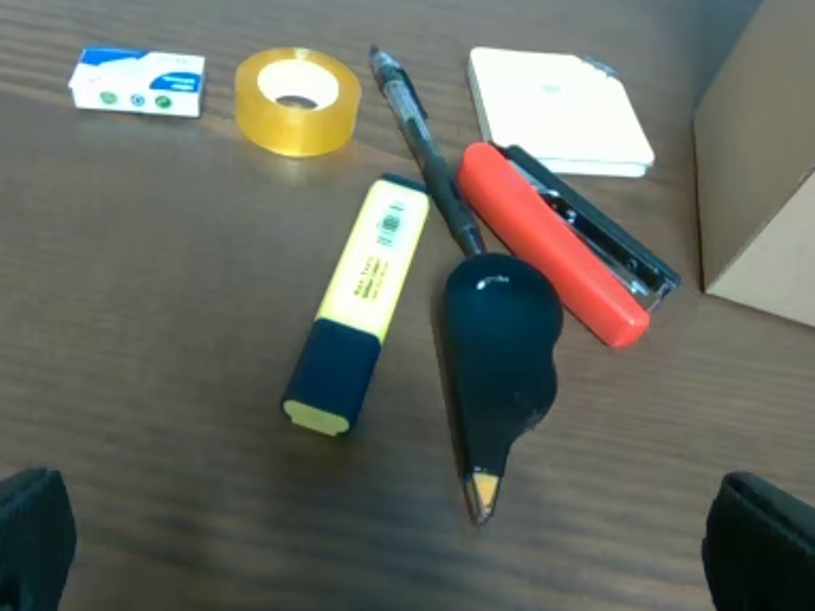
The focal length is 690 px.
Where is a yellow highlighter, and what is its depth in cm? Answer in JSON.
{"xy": [324, 394], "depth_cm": 21.7}
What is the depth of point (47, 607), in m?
0.093
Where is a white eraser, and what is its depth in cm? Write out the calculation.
Pixel: (126, 79)
Edges: (74, 75), (201, 87)
Span in the image = sqrt((201 - 74)^2 + (87 - 75)^2) = 128 px
Actual span ≈ 5.3 cm
Depth = focal length * actual span / span in the image = 690 * 5.3 / 128 = 28.6 cm
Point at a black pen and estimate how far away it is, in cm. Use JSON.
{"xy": [401, 92], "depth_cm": 32.9}
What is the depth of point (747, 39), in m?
0.327
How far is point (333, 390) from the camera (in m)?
0.218
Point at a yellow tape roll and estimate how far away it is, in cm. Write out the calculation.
Pixel: (296, 86)
Edges: (237, 103), (358, 103)
Span in the image = 358 - 237 = 121 px
Actual span ≈ 5.3 cm
Depth = focal length * actual span / span in the image = 690 * 5.3 / 121 = 30.2 cm
